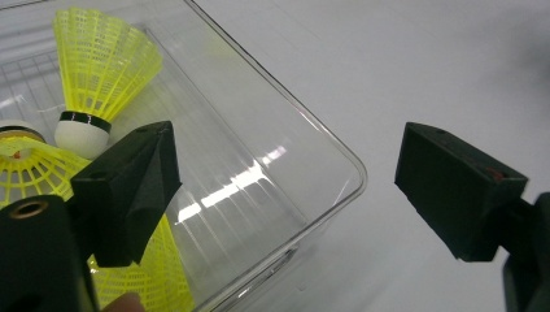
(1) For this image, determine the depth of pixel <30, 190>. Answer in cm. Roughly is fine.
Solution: 16 cm
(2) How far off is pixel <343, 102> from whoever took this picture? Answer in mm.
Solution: 237 mm
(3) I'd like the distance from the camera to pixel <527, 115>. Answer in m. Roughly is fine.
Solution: 0.26 m
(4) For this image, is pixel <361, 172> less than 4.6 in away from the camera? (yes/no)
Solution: no
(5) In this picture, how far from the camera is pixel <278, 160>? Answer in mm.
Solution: 198 mm
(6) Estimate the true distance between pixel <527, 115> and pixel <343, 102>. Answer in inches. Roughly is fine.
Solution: 7 in
